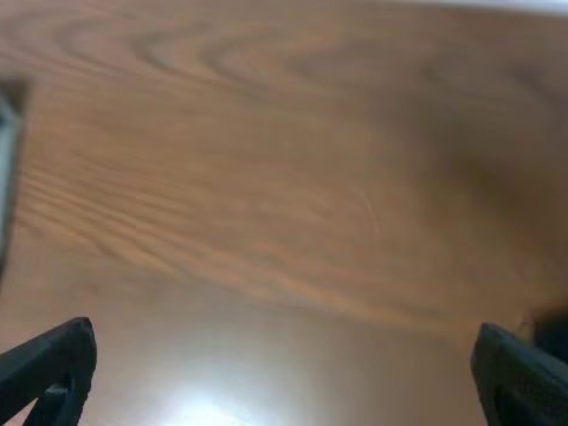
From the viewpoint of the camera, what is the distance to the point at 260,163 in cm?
39.4

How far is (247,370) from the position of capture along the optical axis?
348 millimetres

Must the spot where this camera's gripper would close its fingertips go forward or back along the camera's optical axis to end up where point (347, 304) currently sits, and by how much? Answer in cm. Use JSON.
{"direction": "forward", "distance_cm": 25.3}

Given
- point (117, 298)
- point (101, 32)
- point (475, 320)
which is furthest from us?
point (101, 32)

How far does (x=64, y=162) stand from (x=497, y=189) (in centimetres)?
45.3

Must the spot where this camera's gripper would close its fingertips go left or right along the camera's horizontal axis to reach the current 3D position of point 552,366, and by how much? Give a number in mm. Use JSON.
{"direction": "right", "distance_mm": 50}

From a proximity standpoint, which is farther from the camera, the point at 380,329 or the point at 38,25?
the point at 38,25

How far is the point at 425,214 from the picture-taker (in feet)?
1.167

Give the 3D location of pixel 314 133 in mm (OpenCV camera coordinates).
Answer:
(31, -82, 393)

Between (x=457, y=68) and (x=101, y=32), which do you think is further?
(x=101, y=32)

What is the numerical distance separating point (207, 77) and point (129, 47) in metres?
0.113

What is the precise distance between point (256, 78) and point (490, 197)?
0.266 meters

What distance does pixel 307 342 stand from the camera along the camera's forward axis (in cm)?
34.6

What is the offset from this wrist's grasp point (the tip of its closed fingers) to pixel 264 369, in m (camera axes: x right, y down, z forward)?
(-0.017, 0.107, 0.251)

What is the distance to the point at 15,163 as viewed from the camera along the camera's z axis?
0.440 m

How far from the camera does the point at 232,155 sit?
0.401m

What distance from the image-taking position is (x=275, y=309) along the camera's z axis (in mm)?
357

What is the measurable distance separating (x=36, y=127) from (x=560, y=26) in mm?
580

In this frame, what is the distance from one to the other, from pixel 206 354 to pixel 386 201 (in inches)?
8.71

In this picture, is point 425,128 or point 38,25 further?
point 38,25

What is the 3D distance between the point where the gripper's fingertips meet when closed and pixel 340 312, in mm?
263

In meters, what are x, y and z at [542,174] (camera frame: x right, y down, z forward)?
(0.236, -0.035, 0.348)

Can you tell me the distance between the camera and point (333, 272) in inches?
14.04

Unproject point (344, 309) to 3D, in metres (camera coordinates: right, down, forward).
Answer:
(0.055, 0.087, 0.347)

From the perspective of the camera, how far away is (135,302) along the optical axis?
0.379 meters

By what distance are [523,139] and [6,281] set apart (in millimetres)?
543

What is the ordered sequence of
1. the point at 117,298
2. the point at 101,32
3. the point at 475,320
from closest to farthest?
the point at 475,320, the point at 117,298, the point at 101,32
